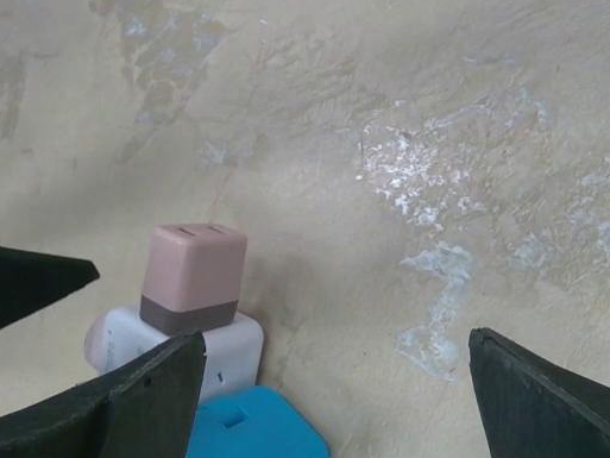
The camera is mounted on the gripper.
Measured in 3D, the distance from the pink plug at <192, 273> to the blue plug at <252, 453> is 81 mm.
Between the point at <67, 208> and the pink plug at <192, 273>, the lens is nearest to the pink plug at <192, 273>.
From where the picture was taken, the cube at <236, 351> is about 249 mm away.
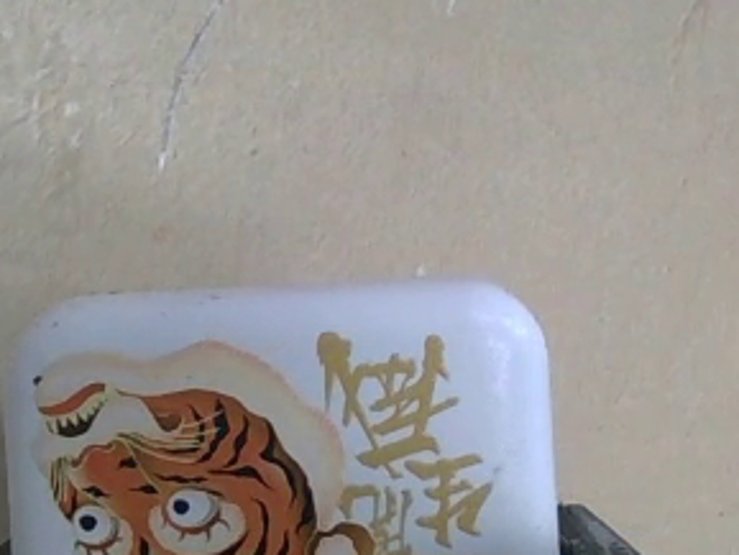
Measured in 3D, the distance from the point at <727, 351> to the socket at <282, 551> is 192 mm.
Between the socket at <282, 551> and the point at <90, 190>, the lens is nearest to the socket at <282, 551>.
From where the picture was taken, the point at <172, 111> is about 191 mm away.
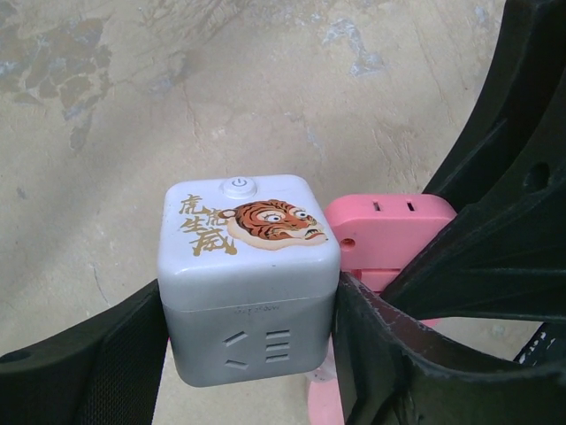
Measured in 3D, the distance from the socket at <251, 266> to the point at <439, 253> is 69 mm.
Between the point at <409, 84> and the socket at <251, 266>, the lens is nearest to the socket at <251, 266>.
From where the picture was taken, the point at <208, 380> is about 127 mm away.
